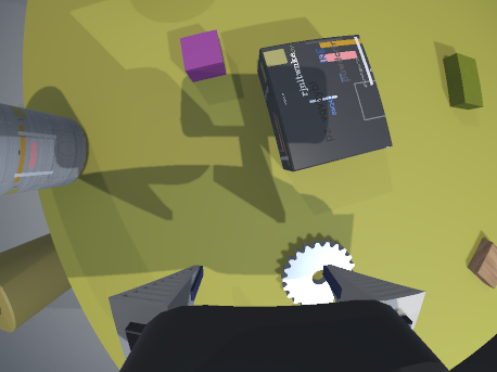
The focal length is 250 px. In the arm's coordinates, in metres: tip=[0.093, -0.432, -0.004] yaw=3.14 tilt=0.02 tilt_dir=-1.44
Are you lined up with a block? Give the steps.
Block: at (462, 81)
Going straight down, the gripper lands at: (260, 249)
Error right in the picture ~ 0.161 m
Error up in the picture ~ 0.128 m
Picture right, in the arm's axes = (cos(yaw), sin(yaw)) = (cos(3.14), sin(3.14)) = (-1.000, 0.002)
Picture up, in the arm's axes = (-sin(yaw), cos(yaw)) = (-0.002, -1.000)
Move = error right * picture right + error up * picture up = 0.161 * (-1.000, 0.002) + 0.128 * (-0.002, -1.000) = (-0.161, -0.128) m
Goal = tip + move = (0.093, -0.432) + (-0.161, -0.128) = (-0.068, -0.560) m
Distance to move = sqrt((-0.161)**2 + (-0.128)**2) = 0.206 m
Lined up (within 0.02 m)? 0.206 >= 0.02, so no
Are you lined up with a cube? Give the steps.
Cube: at (202, 55)
Going straight down, the gripper lands at: (260, 249)
Error right in the picture ~ -0.037 m
Error up in the picture ~ 0.123 m
Picture right, in the arm's axes = (cos(yaw), sin(yaw)) = (cos(3.14), sin(3.14)) = (-1.000, 0.002)
Picture up, in the arm's axes = (-sin(yaw), cos(yaw)) = (-0.002, -1.000)
Move = error right * picture right + error up * picture up = -0.037 * (-1.000, 0.002) + 0.123 * (-0.002, -1.000) = (0.037, -0.123) m
Goal = tip + move = (0.093, -0.432) + (0.037, -0.123) = (0.130, -0.555) m
Distance to move = sqrt(0.037**2 + (-0.123)**2) = 0.128 m
Lined up (within 0.02 m)? 0.128 >= 0.02, so no
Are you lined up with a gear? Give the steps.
Gear: at (307, 266)
Going straight down, the gripper lands at: (260, 249)
Error right in the picture ~ 0.031 m
Error up in the picture ~ -0.010 m
Picture right, in the arm's axes = (cos(yaw), sin(yaw)) = (cos(3.14), sin(3.14)) = (-1.000, 0.002)
Picture up, in the arm's axes = (-sin(yaw), cos(yaw)) = (-0.002, -1.000)
Move = error right * picture right + error up * picture up = 0.031 * (-1.000, 0.002) + (-0.010) * (-0.002, -1.000) = (-0.031, 0.010) m
Goal = tip + move = (0.093, -0.432) + (-0.031, 0.010) = (0.062, -0.422) m
Distance to move = sqrt((-0.031)**2 + 0.010**2) = 0.033 m
Lined up (within 0.02 m)? 0.033 >= 0.02, so no
